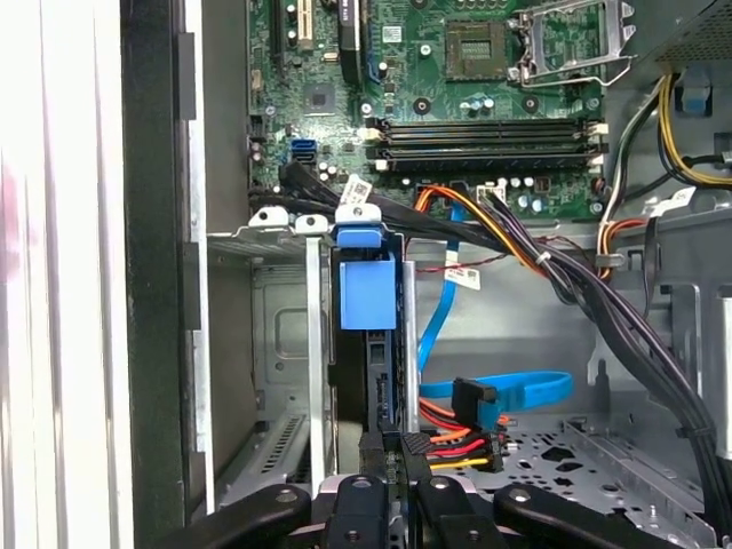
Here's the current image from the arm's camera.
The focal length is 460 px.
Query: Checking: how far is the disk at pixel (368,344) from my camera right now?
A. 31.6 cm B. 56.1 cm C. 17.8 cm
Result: C
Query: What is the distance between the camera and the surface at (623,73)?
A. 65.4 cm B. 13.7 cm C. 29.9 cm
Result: C
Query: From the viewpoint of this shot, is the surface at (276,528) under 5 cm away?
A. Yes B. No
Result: B
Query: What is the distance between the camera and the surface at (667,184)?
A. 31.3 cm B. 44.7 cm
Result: A
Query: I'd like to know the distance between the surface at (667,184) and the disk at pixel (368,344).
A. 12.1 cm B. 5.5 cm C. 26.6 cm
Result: C
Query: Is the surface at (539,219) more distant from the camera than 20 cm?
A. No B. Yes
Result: B
